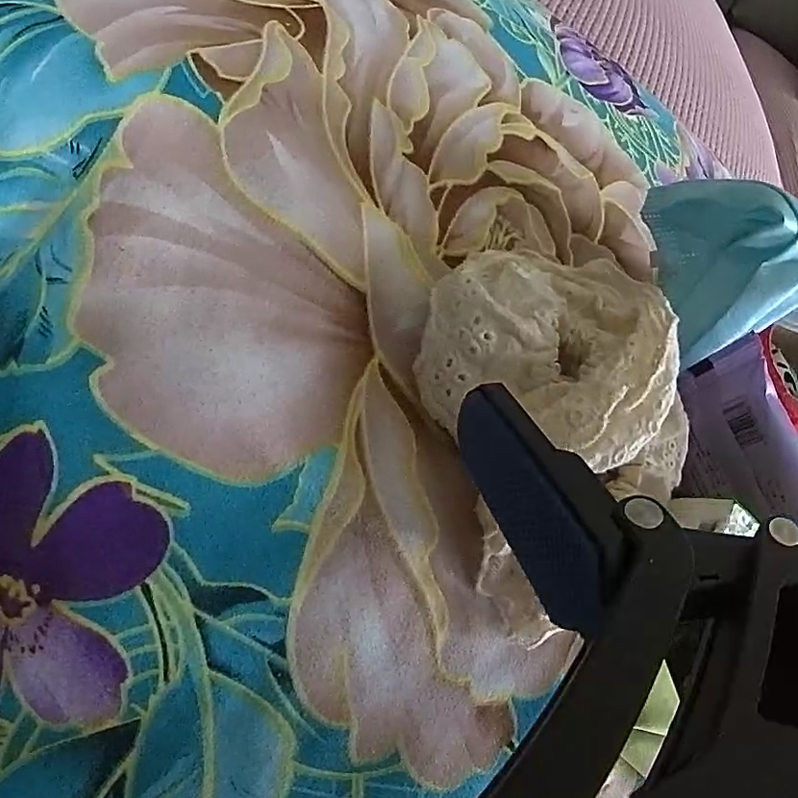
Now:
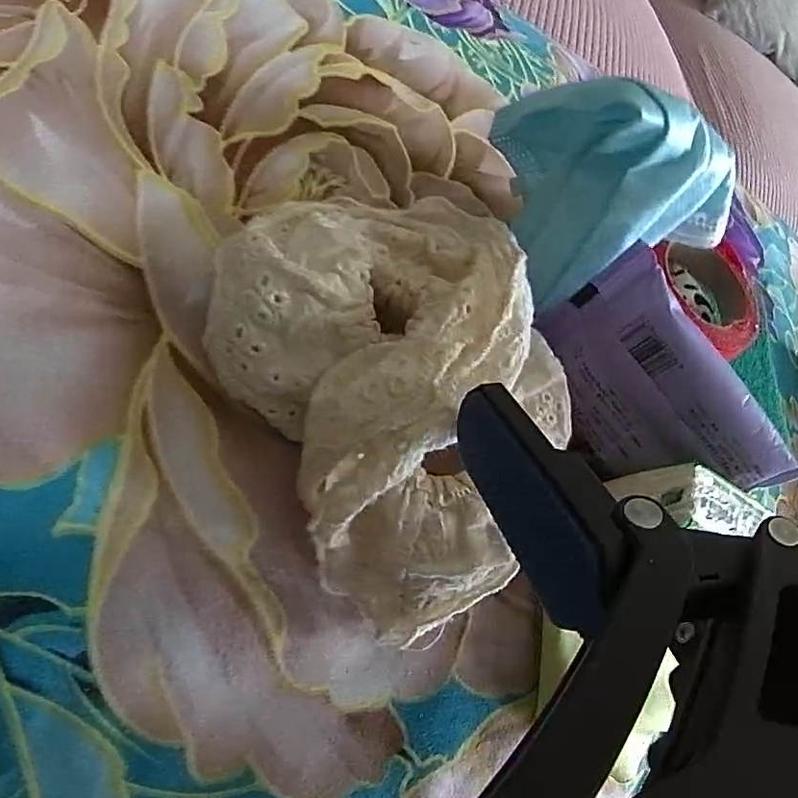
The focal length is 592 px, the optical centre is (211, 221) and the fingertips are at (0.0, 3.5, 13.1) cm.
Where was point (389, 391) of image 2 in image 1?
[569, 423]
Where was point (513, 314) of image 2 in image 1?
[666, 367]
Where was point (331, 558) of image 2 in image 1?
[491, 564]
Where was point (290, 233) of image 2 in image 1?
[495, 279]
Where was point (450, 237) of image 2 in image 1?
[613, 296]
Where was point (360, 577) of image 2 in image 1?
[506, 582]
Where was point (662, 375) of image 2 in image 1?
[751, 447]
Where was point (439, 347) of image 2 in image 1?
[610, 389]
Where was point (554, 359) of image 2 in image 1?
[683, 413]
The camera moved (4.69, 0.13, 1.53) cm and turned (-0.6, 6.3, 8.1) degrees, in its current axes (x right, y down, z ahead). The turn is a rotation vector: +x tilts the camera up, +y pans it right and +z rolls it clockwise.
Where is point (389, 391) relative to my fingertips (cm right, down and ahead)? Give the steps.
In image 1: (569, 423)
Lens distortion: too large to triangulate
Estimated depth ≈ 11.2 cm
Right of the camera ≈ 3.6 cm
Down from the camera ≈ 3.4 cm
From the fingertips = (right, down, depth) − fingertips = (3.6, 3.4, 11.2) − (0.0, 3.5, 13.1) = (3.6, -0.1, -1.9) cm
Between the fingers? maybe
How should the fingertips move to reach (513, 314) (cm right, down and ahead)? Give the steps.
In image 1: (666, 367)
Lens distortion: too large to triangulate
Estimated depth ≈ 11.6 cm
Right of the camera ≈ 6.6 cm
Down from the camera ≈ 2.0 cm
From the fingertips = (right, down, depth) − fingertips = (6.6, 2.0, 11.6) − (0.0, 3.5, 13.1) = (6.6, -1.5, -1.5) cm
Between the fingers? no
